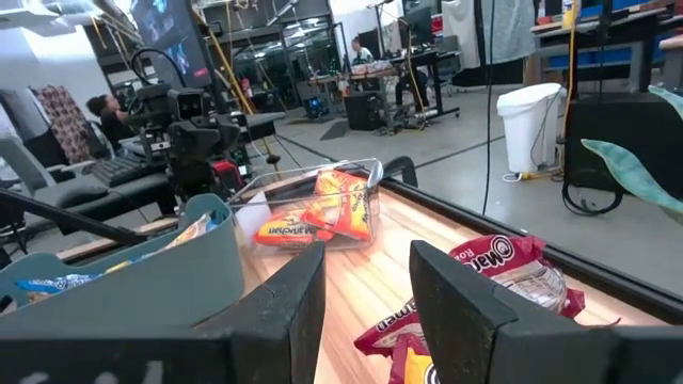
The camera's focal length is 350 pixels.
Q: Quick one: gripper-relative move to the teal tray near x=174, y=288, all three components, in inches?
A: 8.1 inches to the left, 7.5 inches down, 9.6 inches forward
